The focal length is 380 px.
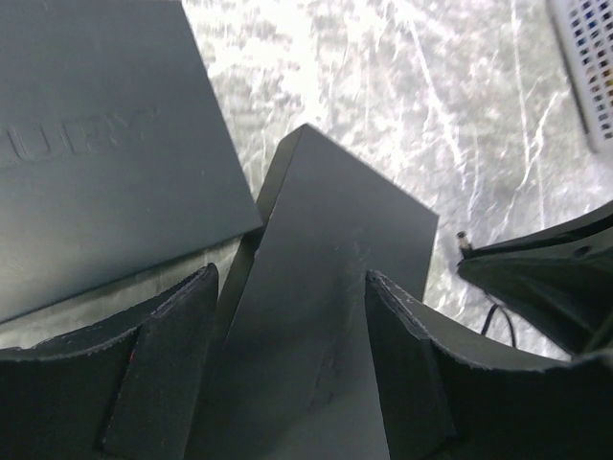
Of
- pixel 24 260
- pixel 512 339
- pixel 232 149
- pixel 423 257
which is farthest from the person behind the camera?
pixel 512 339

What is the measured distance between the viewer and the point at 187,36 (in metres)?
0.15

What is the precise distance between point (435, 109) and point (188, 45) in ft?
0.62

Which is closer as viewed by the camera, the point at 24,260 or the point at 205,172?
the point at 24,260

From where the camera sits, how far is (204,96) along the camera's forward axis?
0.15m

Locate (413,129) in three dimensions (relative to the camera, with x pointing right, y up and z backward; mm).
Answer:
(74, 70, -257)

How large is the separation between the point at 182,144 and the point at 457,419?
5.01 inches

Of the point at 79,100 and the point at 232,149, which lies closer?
the point at 79,100

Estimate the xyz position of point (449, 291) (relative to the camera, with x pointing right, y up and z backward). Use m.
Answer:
(0.097, -0.040, -0.251)

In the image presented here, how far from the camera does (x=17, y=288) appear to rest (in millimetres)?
111

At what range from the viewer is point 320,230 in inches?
6.68

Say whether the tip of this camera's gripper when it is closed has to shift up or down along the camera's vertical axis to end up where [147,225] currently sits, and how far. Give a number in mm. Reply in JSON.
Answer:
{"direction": "up", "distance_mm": 20}

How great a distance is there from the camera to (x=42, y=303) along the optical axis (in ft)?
0.37

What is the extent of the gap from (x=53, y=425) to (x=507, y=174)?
1.119ft

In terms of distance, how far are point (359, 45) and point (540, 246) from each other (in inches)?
6.45

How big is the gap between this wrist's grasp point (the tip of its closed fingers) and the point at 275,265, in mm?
10

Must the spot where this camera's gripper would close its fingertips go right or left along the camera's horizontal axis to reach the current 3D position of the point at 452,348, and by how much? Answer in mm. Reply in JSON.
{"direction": "right", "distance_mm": 35}

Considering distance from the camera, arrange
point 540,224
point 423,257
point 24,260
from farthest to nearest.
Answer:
point 540,224 → point 423,257 → point 24,260

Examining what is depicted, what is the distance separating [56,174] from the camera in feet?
0.39

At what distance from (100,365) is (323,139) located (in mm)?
139

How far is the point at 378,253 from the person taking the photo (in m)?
0.19

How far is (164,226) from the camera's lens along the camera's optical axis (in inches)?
5.33

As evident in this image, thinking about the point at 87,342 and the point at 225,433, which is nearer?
the point at 87,342

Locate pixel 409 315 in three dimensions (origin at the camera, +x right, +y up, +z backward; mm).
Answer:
(27, -21, -96)

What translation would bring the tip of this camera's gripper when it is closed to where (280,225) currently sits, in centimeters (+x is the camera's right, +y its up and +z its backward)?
(-0.5, 2.1, -1.0)

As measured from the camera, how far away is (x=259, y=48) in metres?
0.20

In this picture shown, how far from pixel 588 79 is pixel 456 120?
9.17 inches
